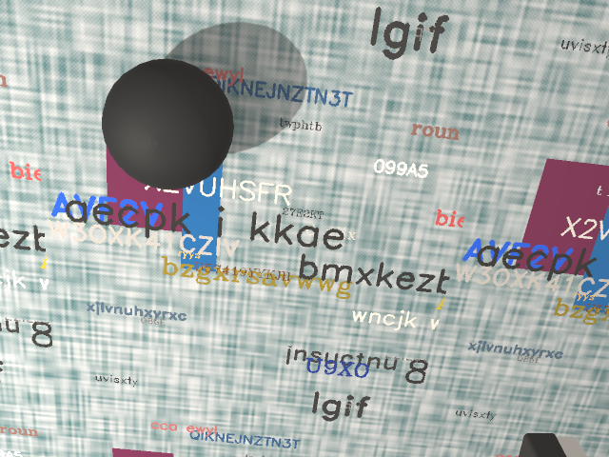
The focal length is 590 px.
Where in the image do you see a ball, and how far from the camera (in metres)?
(167, 124), 0.227 metres

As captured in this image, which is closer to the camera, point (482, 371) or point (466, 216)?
point (466, 216)

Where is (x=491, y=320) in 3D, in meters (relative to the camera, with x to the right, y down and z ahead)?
(0.104, 0.051, 0.327)

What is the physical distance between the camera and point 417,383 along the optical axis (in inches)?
13.58

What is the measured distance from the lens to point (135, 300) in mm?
322

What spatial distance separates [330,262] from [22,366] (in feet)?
0.62

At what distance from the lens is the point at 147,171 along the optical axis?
0.780 ft

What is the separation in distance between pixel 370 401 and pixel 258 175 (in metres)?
0.15

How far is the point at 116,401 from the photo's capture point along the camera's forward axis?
0.35 meters

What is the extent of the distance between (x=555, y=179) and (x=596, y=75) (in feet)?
0.17

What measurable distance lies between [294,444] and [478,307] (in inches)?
5.59

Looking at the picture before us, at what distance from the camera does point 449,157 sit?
288mm

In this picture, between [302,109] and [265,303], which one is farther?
[265,303]

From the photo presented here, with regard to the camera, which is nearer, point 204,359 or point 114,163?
point 114,163

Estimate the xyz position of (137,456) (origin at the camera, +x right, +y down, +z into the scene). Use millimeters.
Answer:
(-105, 143, 369)

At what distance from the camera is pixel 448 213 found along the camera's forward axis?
30.1cm

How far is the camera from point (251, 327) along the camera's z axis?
329mm

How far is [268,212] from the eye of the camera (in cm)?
30.1
